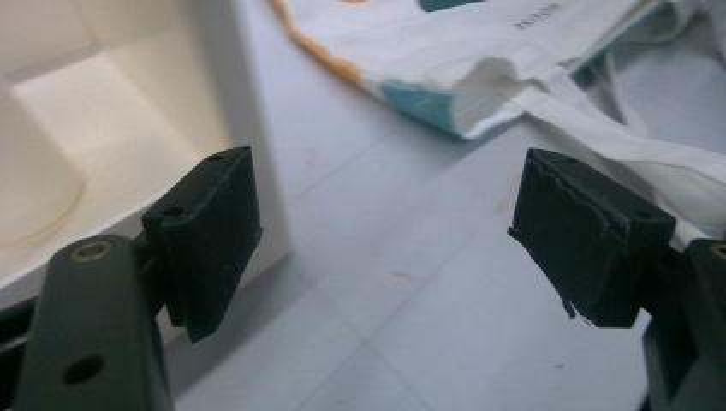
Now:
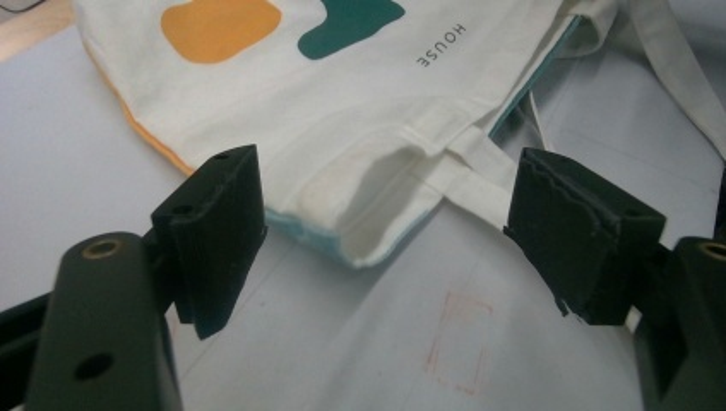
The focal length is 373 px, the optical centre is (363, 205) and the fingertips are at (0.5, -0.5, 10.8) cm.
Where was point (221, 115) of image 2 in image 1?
[357, 33]
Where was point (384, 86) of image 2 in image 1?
[485, 36]
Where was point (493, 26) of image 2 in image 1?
[585, 6]
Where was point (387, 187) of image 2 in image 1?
[481, 97]
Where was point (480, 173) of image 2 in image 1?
[557, 98]
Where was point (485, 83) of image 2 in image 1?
[571, 40]
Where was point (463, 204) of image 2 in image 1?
[540, 117]
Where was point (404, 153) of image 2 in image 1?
[498, 78]
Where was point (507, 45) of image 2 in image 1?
[595, 16]
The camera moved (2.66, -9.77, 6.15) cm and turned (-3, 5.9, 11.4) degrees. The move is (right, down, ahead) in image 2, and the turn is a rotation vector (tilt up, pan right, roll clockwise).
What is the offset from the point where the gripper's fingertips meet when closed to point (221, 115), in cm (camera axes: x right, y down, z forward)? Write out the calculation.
Same point in image 1: (357, 33)
Lens distortion: small
Without the rotation = (357, 33) rotated by (3, -5.9, -11.4) degrees = (281, 15)
Shift in y = 15 - 115 = -100 px
Pixels from centre = 15 - 205 = -190 px
Depth = (focal length × move down - pixels from centre × move ahead) / shift = (373 × (-9.77) - (-190) × 6.15) / (-100) = (-3644.21 - (-1168.5)) / (-100) = -2475.71 / (-100) = 24.8 cm
Right of the camera = (x - centre x) × depth / focal length = (221 - 363) × 24.8 / 373 = -9.4 cm
Down from the camera = (y - centre y) × depth / focal length = (115 - 205) × 24.8 / 373 = -6.0 cm
Offset = (right, down, depth) - fingertips = (-9.4, -6.0, 24.8) - (0.5, -0.5, 10.8) = (-9.9, -5.5, 14.0) cm
Is that point where the fingertips would close? no
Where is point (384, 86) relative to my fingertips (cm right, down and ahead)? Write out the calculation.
Same point in image 1: (485, 36)
Lens distortion: small
Without the rotation = (485, 36) rotated by (3, -5.9, -11.4) degrees = (409, -1)
Shift in y = -1 - 86 = -87 px
Pixels from centre = -1 - 205 = -206 px
Depth = (focal length × move down - pixels from centre × move ahead) / shift = (373 × (-9.77) - (-206) × 6.15) / (-87) = (-3644.21 - (-1266.9)) / (-87) = -2377.31 / (-87) = 27.3 cm
Right of the camera = (x - centre x) × depth / focal length = (384 - 363) × 27.3 / 373 = 1.5 cm
Down from the camera = (y - centre y) × depth / focal length = (86 - 205) × 27.3 / 373 = -8.7 cm
Offset = (right, down, depth) - fingertips = (1.5, -8.7, 27.3) - (0.5, -0.5, 10.8) = (1.0, -8.2, 16.5) cm
Is that point where the fingertips would close? no
